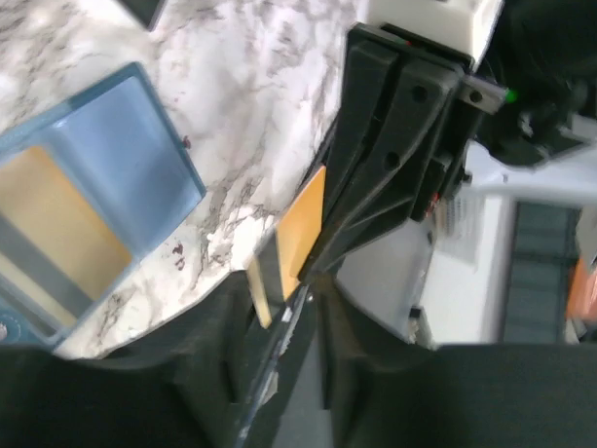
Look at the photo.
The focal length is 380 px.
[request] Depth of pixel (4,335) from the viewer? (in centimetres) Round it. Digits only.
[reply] 19
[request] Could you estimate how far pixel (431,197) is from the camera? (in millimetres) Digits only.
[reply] 219
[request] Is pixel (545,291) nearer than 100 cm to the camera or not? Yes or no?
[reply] no
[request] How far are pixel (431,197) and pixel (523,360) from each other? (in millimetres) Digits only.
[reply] 198
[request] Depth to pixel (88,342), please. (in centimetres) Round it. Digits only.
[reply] 23
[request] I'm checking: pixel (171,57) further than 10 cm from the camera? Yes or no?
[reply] yes
